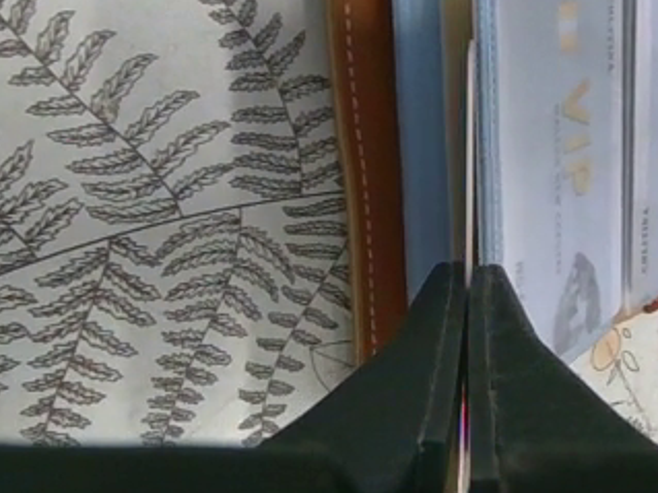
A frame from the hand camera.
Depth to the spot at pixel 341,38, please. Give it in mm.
164 mm from the camera.
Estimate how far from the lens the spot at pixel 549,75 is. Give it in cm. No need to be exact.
Around 18 cm.
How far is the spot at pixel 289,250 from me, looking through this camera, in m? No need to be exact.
Close to 0.18 m.
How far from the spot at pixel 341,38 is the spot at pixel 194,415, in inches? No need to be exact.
3 in
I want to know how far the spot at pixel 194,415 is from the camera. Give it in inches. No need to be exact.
The depth is 7 in.
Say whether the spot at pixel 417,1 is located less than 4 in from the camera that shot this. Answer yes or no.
no
